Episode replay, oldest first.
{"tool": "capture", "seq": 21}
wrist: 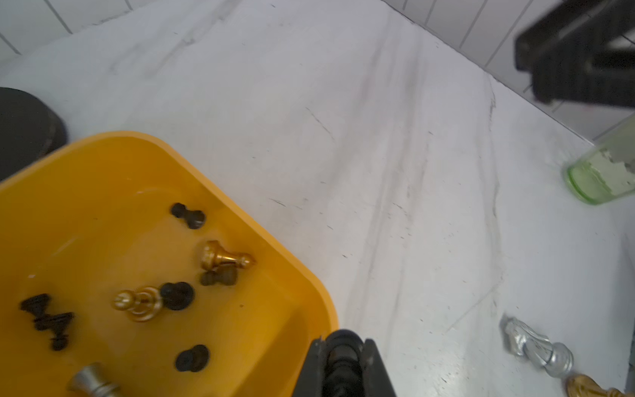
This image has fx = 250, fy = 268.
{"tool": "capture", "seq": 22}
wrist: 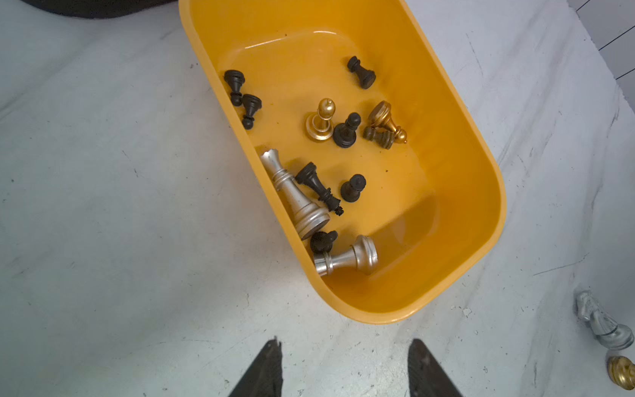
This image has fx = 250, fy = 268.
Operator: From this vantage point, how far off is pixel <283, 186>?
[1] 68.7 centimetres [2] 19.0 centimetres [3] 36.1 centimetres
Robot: 2
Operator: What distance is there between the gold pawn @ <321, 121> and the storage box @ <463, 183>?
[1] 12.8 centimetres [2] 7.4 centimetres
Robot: 1
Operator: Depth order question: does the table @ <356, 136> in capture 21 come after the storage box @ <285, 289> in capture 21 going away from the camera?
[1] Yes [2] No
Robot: 1
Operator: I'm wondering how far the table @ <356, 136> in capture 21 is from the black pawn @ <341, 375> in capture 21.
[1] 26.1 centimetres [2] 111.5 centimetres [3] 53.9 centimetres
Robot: 1
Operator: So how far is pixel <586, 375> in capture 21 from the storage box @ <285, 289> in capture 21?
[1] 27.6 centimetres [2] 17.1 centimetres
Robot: 1
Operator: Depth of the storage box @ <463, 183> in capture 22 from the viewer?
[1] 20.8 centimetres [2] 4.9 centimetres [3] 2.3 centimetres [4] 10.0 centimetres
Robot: 1
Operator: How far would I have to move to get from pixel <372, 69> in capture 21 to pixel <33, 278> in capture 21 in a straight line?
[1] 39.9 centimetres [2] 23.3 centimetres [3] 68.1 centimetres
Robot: 1
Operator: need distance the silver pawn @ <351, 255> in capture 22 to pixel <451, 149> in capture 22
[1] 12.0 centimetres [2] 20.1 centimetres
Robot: 1
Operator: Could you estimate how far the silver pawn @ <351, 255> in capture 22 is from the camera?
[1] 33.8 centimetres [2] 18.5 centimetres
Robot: 2
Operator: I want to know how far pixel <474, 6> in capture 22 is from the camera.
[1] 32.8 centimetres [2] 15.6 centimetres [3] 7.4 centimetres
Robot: 1
